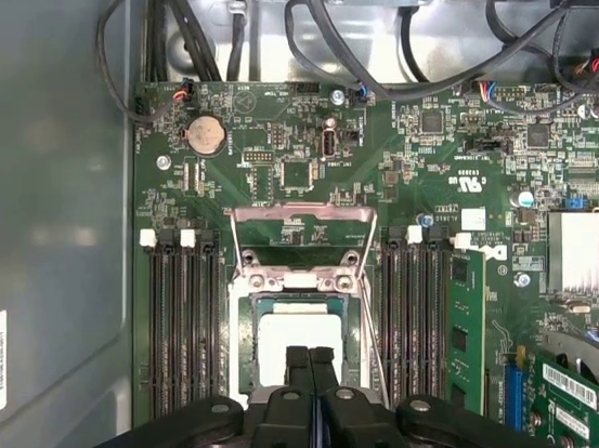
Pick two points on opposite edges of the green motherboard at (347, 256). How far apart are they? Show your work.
Real size ≈ 22.5 cm
Opposite edges: (135, 251), (549, 262)
Apparent size = sqrt((549 - 135)^2 + (262 - 251)^2) = 414 px
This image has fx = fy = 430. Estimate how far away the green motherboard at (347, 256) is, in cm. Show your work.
Depth = focal length * real size / apparent size = 430 * 22.5 / 414 = 23.4 cm
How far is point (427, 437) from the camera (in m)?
0.101
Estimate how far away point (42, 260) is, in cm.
15.1
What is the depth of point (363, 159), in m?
0.233
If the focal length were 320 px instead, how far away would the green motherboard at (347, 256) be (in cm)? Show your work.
Depth = focal length * real size / apparent size = 320 * 22.5 / 414 = 17.4 cm
